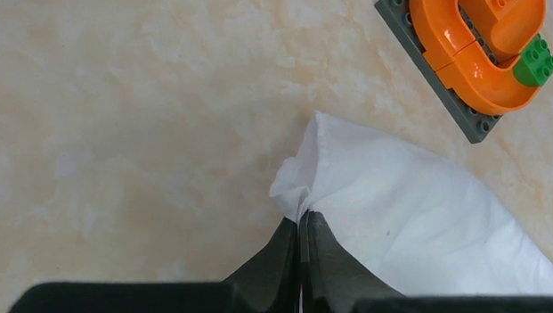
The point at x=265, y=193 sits 22.0 cm from the camera.
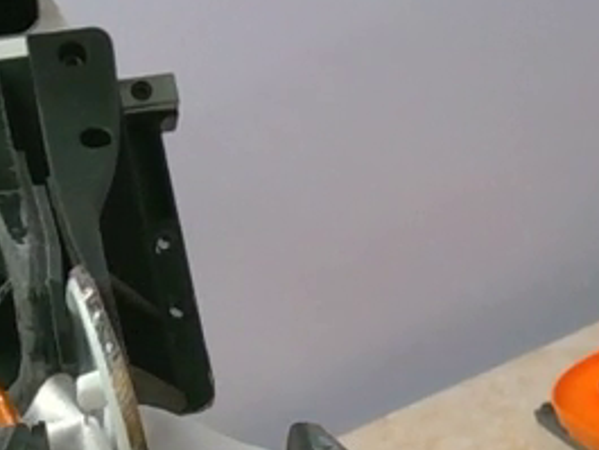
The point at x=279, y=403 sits 82.9 cm from the camera.
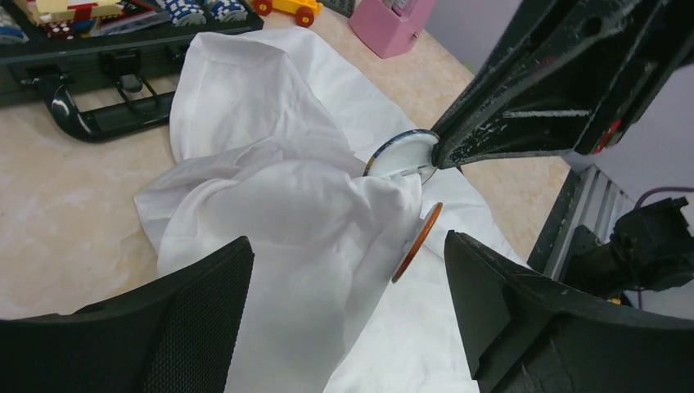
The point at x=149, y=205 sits 29.9 cm from the camera.
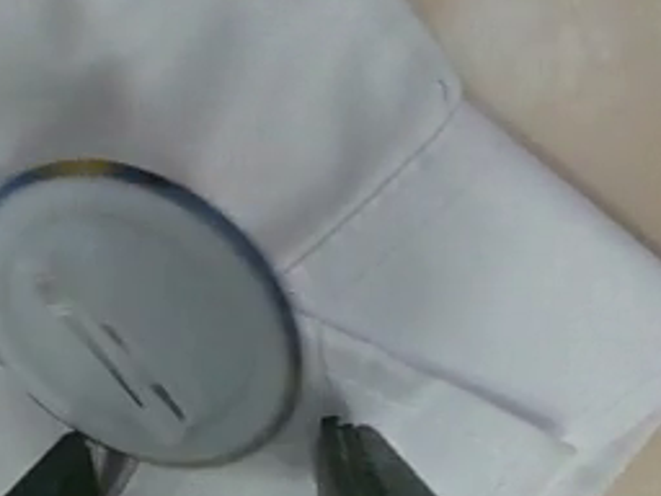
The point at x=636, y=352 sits 14.9 cm from the camera.
